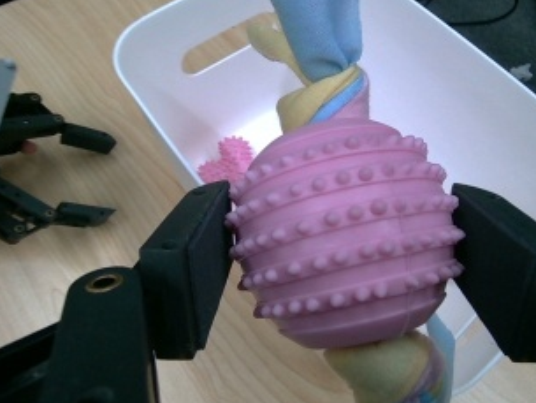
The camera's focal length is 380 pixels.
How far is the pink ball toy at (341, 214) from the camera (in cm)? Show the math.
True size ≈ 4.9 cm
Edges: (322, 121), (368, 342)
Size in the image = √((368 − 322)² + (342 − 121)²) = 226 px
Depth = focal length × true size ÷ size in the image = 380 × 4.9 ÷ 226 = 8.2 cm
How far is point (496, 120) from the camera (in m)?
0.251
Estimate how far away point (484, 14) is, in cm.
146.0
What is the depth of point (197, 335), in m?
0.074
